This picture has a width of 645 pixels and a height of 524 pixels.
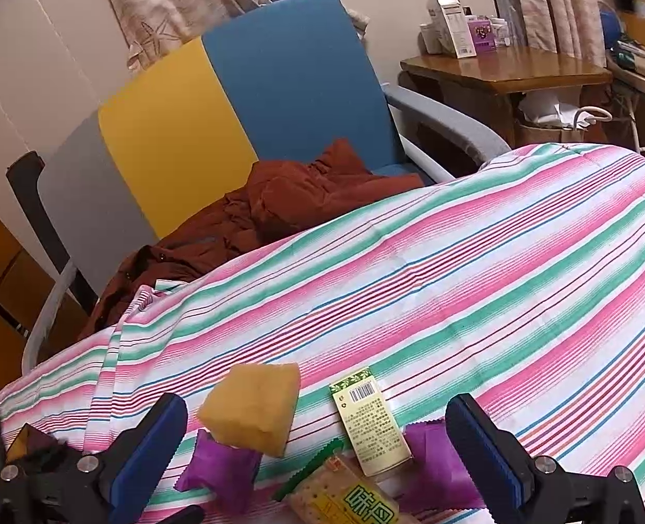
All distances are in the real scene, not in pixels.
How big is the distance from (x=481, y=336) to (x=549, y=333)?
0.06m

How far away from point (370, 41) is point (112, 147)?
0.89m

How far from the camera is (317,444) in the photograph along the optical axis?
202 millimetres

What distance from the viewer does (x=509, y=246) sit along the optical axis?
0.27m

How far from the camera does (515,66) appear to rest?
63.0cm

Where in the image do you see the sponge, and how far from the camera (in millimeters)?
(254, 409), 198 millimeters

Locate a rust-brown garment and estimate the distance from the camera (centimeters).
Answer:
[265, 208], 41.8 centimeters

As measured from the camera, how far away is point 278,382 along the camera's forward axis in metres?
0.22

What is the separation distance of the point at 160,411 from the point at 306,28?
0.88 meters

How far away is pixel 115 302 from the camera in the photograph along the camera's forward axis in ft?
1.97

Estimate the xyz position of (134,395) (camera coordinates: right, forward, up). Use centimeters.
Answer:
(-21.1, 29.0, -14.3)

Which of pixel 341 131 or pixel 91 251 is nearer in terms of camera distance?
pixel 341 131

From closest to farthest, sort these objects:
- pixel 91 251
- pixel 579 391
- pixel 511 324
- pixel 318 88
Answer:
pixel 579 391, pixel 511 324, pixel 318 88, pixel 91 251

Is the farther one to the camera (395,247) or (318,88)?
(318,88)

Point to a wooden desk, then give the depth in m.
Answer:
(505, 70), 0.611 m

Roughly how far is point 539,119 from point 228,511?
38.61 inches

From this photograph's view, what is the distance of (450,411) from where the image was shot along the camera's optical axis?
100 mm

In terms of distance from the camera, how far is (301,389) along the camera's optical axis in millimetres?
240

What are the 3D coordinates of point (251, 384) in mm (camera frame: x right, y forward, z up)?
(-52, 219, -89)

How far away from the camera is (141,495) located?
0.06 meters
